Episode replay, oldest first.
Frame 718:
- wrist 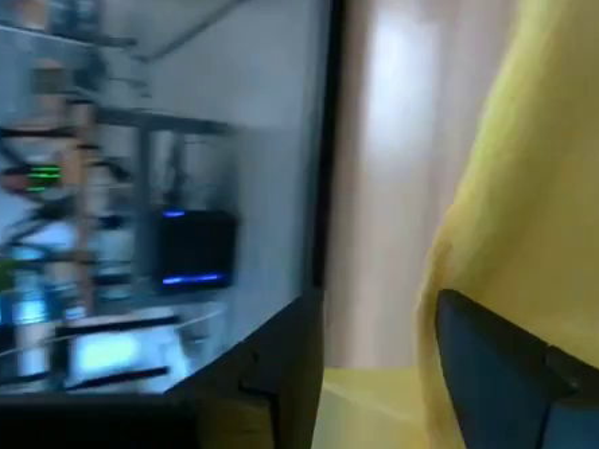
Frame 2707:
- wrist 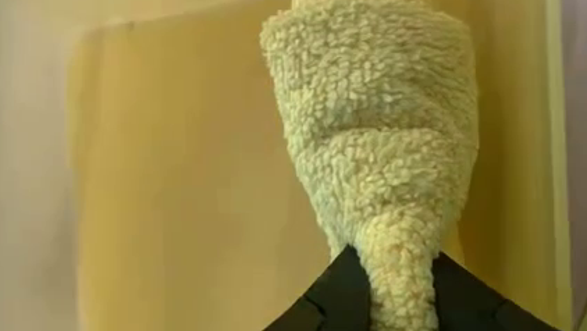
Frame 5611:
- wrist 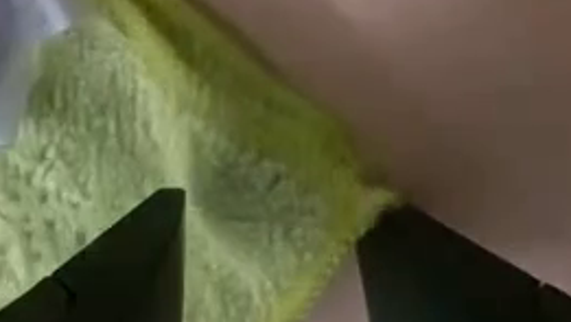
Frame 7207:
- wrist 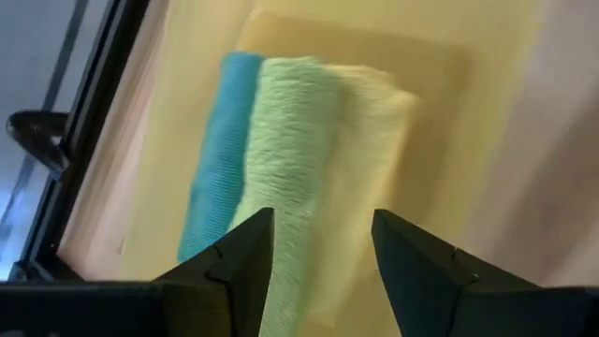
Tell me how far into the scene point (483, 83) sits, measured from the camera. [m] 0.174 metres
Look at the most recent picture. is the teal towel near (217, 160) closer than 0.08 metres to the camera no
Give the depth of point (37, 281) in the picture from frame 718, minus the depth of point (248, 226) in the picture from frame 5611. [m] 2.547 metres
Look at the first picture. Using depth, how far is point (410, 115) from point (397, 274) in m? 0.078 metres
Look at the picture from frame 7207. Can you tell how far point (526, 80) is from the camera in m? 0.167 metres
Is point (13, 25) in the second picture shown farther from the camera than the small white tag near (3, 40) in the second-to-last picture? yes
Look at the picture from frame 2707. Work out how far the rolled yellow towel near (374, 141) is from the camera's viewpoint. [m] 0.100 metres
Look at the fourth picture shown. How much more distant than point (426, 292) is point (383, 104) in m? 0.086 metres
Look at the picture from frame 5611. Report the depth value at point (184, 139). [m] 0.103 metres
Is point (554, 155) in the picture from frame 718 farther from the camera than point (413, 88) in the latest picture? no
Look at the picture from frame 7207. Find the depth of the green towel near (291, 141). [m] 0.158 metres
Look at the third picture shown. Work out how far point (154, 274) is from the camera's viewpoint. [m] 0.076 metres
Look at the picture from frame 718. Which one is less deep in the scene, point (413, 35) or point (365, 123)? point (413, 35)
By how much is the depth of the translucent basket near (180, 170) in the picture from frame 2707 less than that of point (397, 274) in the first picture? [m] 0.055 metres
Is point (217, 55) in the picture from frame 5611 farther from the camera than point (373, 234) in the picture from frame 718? no
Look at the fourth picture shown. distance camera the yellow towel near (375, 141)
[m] 0.162 metres
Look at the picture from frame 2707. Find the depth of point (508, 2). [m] 0.114 metres
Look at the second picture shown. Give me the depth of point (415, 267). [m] 0.079 metres
